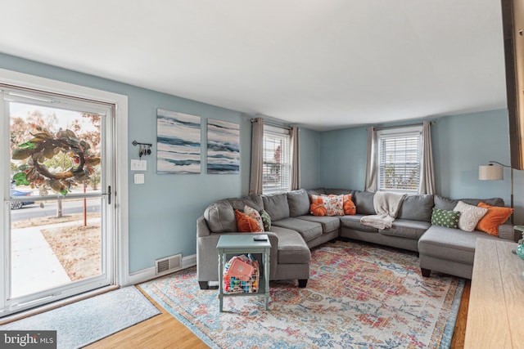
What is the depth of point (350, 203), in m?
4.730
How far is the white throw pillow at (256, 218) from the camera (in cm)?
332.0
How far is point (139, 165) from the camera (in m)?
2.910
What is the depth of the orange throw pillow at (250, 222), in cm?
302.9
